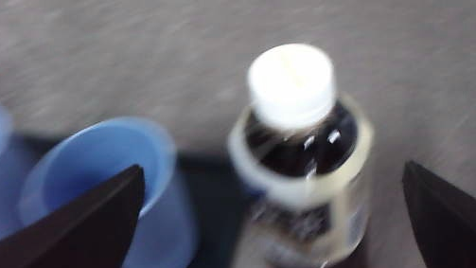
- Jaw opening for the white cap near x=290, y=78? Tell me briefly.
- Looks like 3cm.
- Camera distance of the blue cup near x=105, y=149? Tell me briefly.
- 28cm, roughly.
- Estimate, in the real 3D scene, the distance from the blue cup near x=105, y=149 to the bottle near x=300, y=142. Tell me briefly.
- About 17cm.
